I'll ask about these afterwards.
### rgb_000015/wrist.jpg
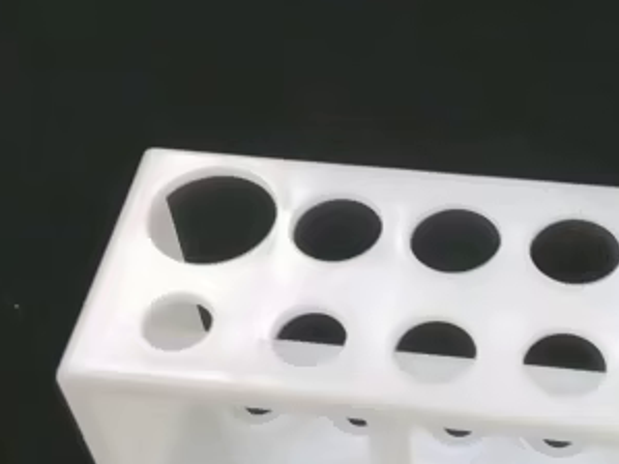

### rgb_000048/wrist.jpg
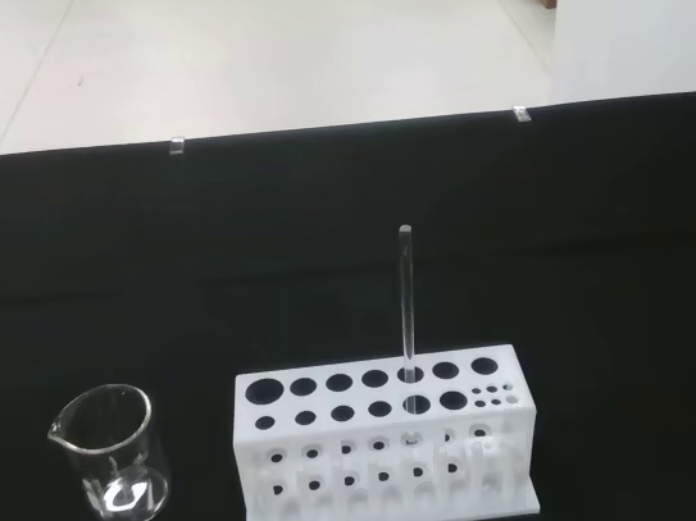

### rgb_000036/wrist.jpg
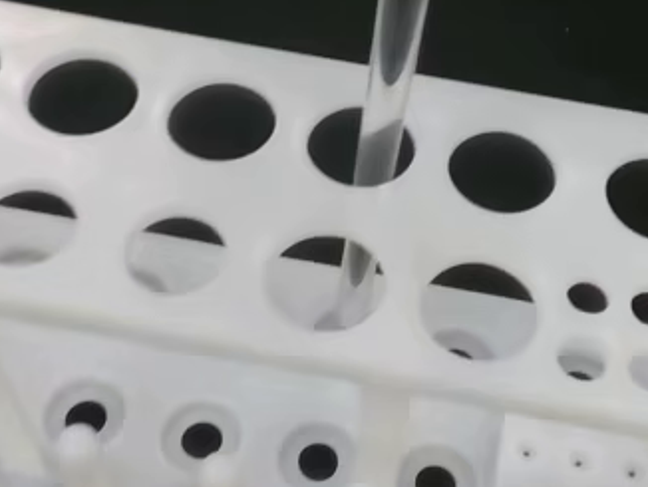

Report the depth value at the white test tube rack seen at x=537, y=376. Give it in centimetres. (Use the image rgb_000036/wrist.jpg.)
21.1
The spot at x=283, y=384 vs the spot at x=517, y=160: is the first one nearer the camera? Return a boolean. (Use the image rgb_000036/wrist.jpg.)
True
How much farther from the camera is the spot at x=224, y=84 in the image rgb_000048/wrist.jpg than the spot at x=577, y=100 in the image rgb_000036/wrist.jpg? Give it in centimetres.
262.7
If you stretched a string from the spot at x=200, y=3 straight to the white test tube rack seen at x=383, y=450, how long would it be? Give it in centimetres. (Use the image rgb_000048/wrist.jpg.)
340.4
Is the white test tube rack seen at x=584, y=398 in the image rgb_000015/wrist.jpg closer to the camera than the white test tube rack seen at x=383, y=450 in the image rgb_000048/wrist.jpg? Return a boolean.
True
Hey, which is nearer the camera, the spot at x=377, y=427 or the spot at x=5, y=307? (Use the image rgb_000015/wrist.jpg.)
spot at x=377, y=427
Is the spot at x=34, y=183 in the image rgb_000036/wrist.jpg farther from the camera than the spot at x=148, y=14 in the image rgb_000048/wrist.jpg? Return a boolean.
False
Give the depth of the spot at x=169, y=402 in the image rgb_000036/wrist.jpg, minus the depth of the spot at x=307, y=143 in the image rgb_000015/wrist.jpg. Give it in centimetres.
-14.5
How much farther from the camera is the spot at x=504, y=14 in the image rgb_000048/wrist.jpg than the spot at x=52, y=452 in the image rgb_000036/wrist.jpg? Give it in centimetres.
308.5
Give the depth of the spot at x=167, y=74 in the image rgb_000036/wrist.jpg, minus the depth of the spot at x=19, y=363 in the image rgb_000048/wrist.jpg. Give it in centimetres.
-53.9
